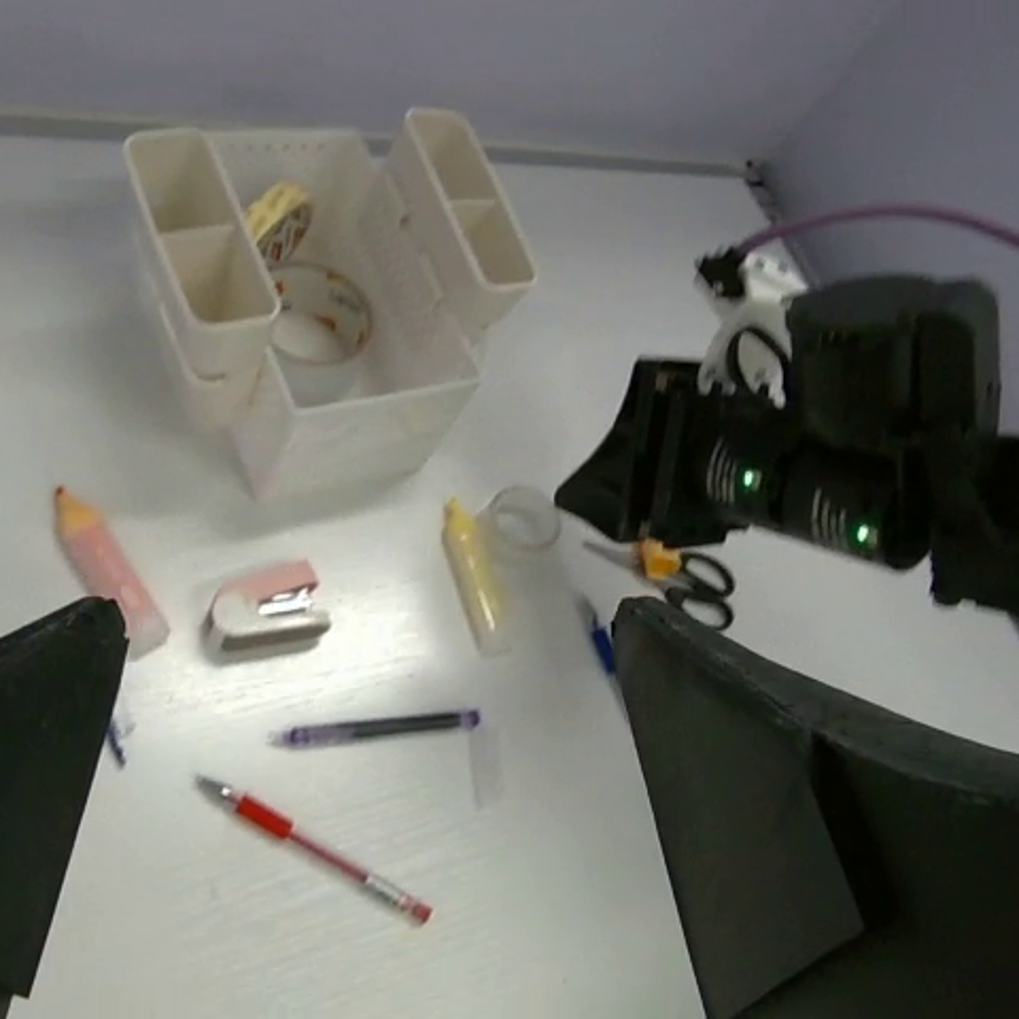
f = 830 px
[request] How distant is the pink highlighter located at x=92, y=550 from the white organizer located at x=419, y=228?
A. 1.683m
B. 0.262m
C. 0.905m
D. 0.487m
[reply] B
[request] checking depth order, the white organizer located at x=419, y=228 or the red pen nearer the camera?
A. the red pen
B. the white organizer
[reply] A
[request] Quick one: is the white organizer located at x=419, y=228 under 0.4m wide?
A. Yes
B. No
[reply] A
